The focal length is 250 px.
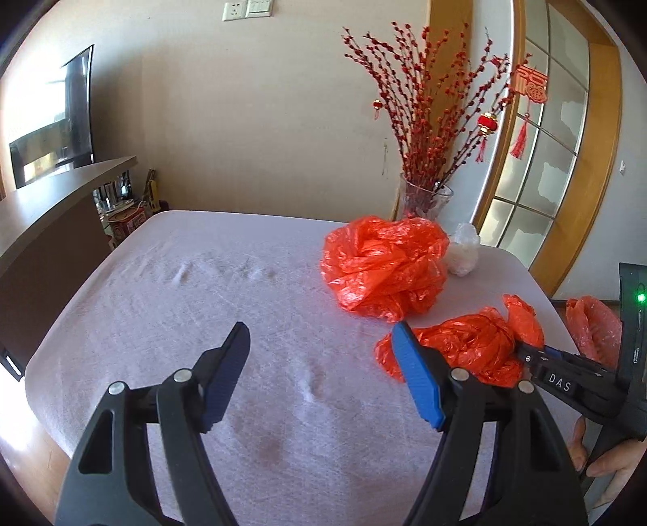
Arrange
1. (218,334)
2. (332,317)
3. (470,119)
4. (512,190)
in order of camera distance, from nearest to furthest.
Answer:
1. (218,334)
2. (332,317)
3. (470,119)
4. (512,190)

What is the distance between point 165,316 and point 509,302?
0.361 m

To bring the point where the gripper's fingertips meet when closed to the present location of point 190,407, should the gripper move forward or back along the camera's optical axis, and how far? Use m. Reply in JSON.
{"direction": "back", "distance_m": 0.071}

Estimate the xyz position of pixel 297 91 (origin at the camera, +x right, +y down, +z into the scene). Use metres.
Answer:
(-0.079, -0.566, 0.667)

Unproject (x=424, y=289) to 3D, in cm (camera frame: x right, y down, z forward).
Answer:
(10.1, 2.4, 22.7)

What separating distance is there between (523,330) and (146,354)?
0.352m

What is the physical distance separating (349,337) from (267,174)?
78.2 centimetres

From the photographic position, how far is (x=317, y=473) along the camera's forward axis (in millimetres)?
117

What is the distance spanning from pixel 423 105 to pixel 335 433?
48.1 centimetres

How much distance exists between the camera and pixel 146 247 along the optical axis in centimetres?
29.0

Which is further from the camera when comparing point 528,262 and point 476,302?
point 528,262

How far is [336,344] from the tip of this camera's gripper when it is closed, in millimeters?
88

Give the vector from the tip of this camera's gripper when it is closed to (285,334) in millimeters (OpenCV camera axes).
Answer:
(-32, 27, 83)

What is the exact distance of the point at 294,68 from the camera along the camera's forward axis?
24.24 inches

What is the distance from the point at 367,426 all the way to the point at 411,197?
48.9 centimetres

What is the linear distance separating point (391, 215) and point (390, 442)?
0.889 metres

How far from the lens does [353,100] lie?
683mm

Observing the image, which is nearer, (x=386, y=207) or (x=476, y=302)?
(x=476, y=302)

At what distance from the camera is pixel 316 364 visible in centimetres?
19.2

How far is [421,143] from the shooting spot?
42.9 cm

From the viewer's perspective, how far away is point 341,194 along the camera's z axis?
0.895 metres

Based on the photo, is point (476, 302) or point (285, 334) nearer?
point (285, 334)

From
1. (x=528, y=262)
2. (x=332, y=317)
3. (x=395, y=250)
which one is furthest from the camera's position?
(x=528, y=262)

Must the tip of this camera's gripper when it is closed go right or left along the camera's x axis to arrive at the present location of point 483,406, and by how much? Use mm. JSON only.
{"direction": "right", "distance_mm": 50}

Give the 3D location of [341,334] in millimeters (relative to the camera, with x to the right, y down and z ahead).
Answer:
(18, 64, 219)

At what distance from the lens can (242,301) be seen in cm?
23.8

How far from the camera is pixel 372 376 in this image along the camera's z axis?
0.187m
